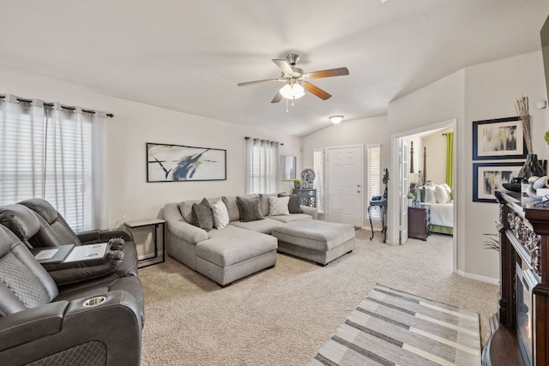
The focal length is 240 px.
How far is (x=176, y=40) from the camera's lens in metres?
2.29

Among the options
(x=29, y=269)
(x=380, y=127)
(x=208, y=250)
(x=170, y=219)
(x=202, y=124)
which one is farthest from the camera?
(x=380, y=127)

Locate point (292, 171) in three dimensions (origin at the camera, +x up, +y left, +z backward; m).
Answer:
(0.32, -0.47, -6.27)

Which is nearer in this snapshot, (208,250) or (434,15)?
(434,15)

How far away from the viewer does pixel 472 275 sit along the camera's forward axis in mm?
2965

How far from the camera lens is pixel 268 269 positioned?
3279mm

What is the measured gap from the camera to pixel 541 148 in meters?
2.50

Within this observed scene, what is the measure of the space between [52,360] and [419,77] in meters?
4.34

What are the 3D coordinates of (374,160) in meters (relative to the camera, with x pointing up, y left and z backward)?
(0.51, -2.30, -5.45)

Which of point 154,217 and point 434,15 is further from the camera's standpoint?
point 154,217

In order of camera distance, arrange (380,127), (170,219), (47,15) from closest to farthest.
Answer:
(47,15) < (170,219) < (380,127)

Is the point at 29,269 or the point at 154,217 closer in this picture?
the point at 29,269

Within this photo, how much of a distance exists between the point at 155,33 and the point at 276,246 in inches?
109

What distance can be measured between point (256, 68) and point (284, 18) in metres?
0.90

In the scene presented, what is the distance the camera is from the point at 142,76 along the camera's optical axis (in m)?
2.90

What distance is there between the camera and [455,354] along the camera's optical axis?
1.73 m

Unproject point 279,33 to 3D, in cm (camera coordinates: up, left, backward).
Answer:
(143, -5, -226)

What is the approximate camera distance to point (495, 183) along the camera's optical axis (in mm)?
2811

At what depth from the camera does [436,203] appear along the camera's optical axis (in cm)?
518

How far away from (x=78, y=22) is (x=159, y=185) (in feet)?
7.54

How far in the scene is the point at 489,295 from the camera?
8.36 ft

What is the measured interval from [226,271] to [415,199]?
14.9 ft

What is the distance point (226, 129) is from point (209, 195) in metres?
1.34
